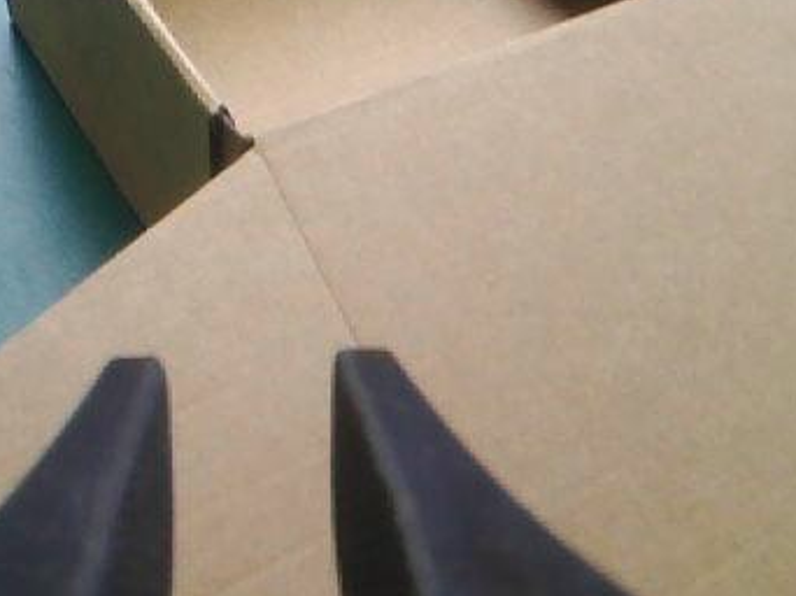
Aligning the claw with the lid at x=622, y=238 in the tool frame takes 88 mm to the right and 45 mm down.
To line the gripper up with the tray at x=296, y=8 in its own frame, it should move 26 mm to the right and 52 mm down.
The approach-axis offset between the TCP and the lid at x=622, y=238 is 138 mm.
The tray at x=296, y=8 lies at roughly 490 mm from the camera.
